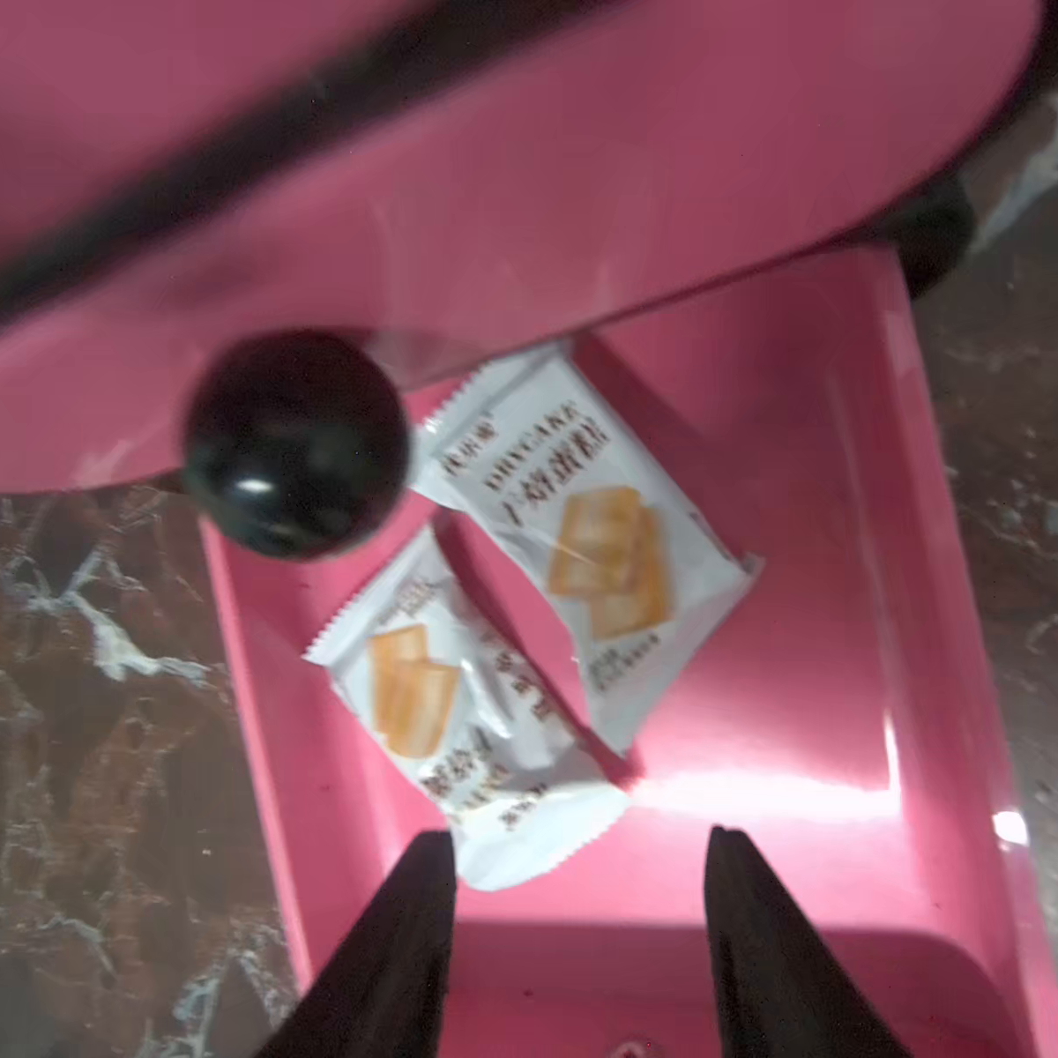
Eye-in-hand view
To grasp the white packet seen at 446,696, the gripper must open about 4.3 cm.
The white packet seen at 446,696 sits 15.2 cm from the camera.
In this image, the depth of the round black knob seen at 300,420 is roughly 7.5 cm.
